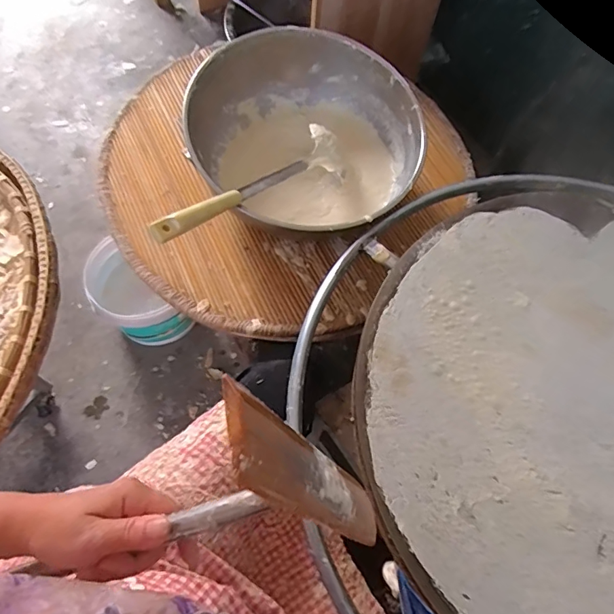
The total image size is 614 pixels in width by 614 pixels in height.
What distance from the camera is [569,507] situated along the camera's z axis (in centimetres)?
46.0

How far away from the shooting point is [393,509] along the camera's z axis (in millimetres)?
451

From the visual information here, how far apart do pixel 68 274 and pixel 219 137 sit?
657 millimetres

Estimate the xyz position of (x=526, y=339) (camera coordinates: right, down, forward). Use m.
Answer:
(0.252, 0.037, 0.536)

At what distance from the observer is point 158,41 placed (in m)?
1.520

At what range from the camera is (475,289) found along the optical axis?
560 mm

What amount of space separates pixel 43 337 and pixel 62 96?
1.058 meters

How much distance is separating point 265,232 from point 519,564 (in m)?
0.540

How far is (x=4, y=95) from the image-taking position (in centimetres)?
139.1

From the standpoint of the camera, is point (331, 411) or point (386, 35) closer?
point (331, 411)

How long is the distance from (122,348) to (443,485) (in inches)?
33.70

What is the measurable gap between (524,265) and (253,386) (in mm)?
372

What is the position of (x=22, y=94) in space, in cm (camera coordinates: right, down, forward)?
(-84.7, -63.1, 139.2)

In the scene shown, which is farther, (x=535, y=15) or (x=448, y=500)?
(x=535, y=15)

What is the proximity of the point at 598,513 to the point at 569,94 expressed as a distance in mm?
1071

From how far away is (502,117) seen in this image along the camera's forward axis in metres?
1.320

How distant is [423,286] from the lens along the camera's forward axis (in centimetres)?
56.0

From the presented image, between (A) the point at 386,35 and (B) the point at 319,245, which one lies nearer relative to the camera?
(B) the point at 319,245

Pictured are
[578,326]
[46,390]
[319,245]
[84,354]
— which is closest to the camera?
[578,326]

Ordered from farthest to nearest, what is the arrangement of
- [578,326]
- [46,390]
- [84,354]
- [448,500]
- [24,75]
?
[24,75] > [84,354] > [46,390] > [578,326] > [448,500]

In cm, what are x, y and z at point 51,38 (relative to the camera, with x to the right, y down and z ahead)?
(-78.5, -82.7, 144.0)

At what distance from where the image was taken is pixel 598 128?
3.705ft

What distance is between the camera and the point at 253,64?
0.735 m
